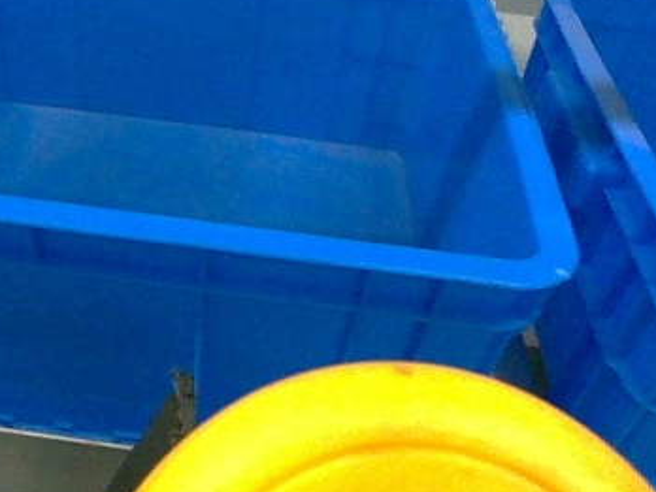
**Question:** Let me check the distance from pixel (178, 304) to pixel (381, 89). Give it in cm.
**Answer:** approximately 33.0cm

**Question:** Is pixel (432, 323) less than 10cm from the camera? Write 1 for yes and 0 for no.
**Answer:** 0

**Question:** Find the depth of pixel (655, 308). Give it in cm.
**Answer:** approximately 34.8cm

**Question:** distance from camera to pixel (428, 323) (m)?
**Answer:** approximately 0.310m

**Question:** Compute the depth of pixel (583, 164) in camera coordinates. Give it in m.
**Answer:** approximately 0.405m

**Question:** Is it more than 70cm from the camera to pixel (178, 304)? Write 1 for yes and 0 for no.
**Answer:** 0

